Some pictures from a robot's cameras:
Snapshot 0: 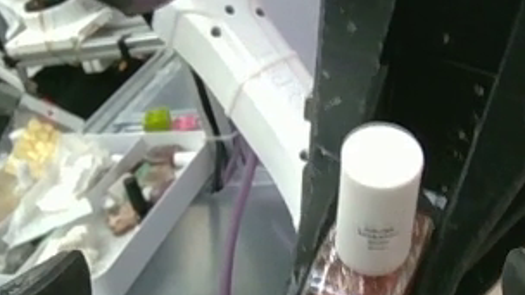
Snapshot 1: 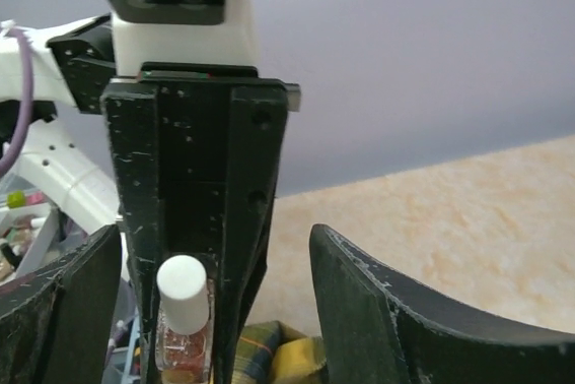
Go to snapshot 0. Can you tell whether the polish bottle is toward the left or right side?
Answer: right
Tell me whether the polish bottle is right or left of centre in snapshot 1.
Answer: left
